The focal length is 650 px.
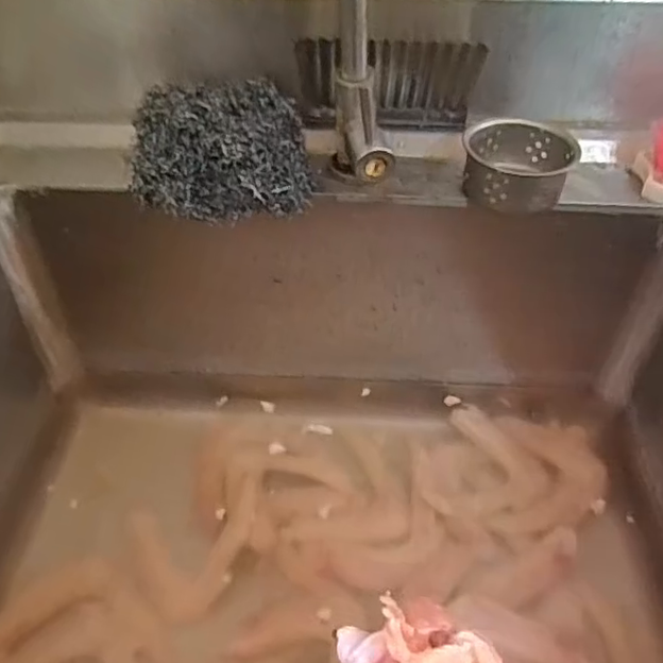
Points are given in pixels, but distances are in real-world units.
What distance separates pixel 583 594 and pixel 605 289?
22.8cm

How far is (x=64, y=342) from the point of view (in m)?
0.549

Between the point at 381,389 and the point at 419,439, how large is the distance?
61mm

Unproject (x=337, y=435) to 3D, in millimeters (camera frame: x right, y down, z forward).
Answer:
(5, 91, 568)

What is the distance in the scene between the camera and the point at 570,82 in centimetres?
48.4

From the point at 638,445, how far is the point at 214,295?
14.40 inches

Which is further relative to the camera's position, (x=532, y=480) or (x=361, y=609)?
(x=532, y=480)

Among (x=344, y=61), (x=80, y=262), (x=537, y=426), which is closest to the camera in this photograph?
(x=344, y=61)

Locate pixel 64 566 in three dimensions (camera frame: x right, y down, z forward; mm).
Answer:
(-196, 172, 475)

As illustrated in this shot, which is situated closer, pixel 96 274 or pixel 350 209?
pixel 350 209

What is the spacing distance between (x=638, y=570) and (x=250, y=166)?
0.403 metres

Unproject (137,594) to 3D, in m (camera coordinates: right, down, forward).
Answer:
(-0.142, 0.193, 0.476)

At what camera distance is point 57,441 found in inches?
21.56

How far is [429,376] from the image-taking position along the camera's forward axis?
575mm

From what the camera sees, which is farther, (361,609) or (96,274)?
(96,274)

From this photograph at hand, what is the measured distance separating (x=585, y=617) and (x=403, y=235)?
0.304 meters

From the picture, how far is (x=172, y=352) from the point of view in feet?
1.862

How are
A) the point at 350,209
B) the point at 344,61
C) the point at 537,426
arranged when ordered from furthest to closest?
1. the point at 537,426
2. the point at 350,209
3. the point at 344,61

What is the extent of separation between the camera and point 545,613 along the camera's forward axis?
0.463 m

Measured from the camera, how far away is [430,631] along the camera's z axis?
171mm

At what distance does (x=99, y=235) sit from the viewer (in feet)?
1.654

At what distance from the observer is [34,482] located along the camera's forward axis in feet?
1.706

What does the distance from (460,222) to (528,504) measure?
0.236 metres
